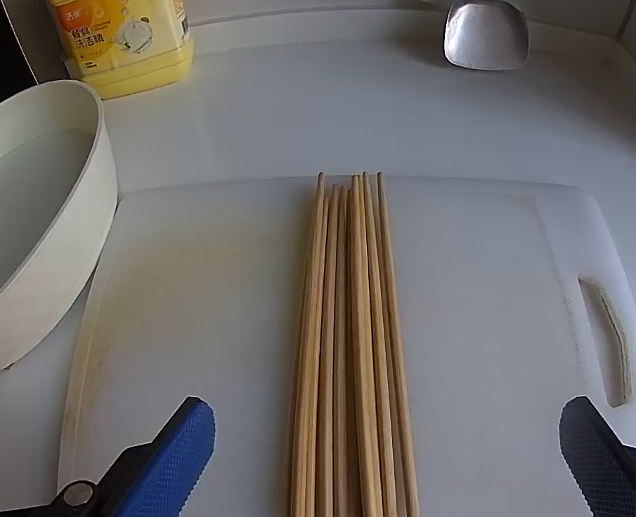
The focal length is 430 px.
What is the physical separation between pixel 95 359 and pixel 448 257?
0.824 ft

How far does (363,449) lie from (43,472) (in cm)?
22.2

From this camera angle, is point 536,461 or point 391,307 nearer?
point 536,461

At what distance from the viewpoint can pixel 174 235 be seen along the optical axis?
31.1cm

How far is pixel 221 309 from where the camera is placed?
0.274 metres

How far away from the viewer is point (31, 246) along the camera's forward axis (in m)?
0.307

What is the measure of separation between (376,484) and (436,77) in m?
0.393

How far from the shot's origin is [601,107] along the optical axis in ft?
1.293

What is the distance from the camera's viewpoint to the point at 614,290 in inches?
10.17

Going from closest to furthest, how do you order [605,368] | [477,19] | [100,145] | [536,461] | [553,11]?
[536,461]
[605,368]
[100,145]
[477,19]
[553,11]

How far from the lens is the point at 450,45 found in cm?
40.8

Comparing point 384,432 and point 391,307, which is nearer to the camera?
point 384,432

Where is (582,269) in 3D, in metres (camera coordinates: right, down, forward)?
(0.189, 0.005, 0.269)

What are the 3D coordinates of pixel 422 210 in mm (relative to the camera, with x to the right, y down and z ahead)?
(74, -35, 306)

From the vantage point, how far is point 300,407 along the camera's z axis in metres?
0.224

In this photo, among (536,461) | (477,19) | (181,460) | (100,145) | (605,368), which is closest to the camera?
(181,460)

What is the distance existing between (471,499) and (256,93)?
400mm

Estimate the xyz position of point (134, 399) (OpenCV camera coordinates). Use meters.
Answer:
(-0.118, 0.085, 0.245)

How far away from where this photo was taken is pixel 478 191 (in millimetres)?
313

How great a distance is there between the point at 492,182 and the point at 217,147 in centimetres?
23.8

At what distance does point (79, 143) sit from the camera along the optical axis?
0.373 m

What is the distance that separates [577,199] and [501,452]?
0.217 m

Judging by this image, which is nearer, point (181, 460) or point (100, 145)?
point (181, 460)
